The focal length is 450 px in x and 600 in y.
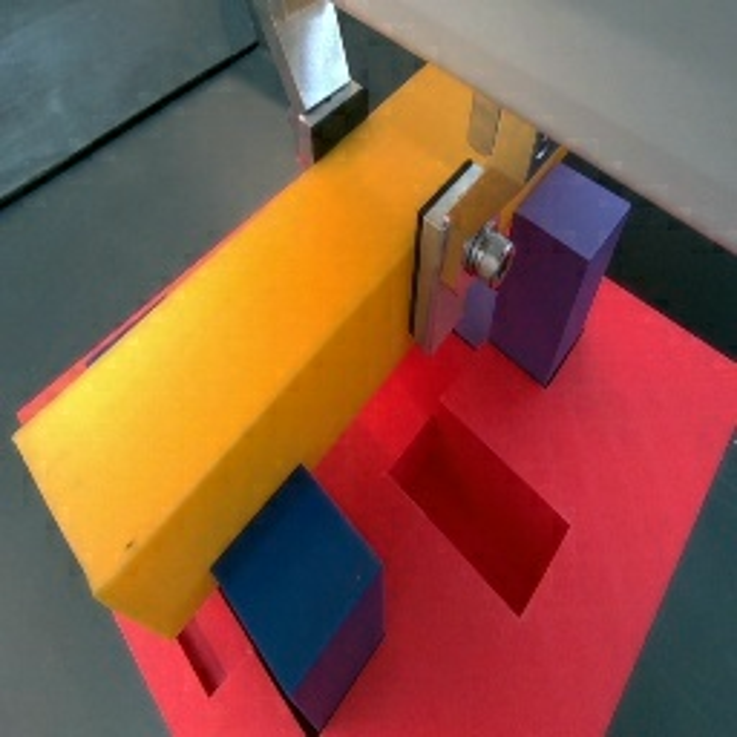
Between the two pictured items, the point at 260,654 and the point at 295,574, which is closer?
the point at 295,574

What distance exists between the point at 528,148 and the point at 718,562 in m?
0.200

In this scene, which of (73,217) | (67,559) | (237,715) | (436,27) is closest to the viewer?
(436,27)

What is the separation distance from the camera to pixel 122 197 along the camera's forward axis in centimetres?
35.3

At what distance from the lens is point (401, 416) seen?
7.96 inches

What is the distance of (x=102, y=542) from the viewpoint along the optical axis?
0.082 metres

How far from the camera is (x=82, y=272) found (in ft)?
1.037

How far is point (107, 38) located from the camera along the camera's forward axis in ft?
1.276

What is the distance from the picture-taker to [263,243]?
115mm

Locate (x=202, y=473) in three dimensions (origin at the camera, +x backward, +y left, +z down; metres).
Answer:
(-0.088, 0.031, 0.016)

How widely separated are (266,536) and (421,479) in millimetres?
122

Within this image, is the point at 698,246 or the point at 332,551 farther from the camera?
the point at 698,246

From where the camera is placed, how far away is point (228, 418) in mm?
93

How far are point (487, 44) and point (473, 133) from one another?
0.214 feet

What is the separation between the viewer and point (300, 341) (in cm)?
10.1

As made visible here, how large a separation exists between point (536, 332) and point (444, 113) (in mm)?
79

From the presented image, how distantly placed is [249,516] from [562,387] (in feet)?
0.464

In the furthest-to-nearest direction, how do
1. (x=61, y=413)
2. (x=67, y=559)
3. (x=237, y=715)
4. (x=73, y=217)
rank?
(x=73, y=217) > (x=67, y=559) > (x=237, y=715) > (x=61, y=413)

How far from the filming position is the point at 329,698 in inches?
4.96

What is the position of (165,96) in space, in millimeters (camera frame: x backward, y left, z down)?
(-410, 179, -188)

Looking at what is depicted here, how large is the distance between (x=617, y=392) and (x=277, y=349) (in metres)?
0.156

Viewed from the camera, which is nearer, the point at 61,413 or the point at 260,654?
the point at 61,413

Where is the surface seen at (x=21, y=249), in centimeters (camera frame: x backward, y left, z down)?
(-33.1, 25.2, -6.7)
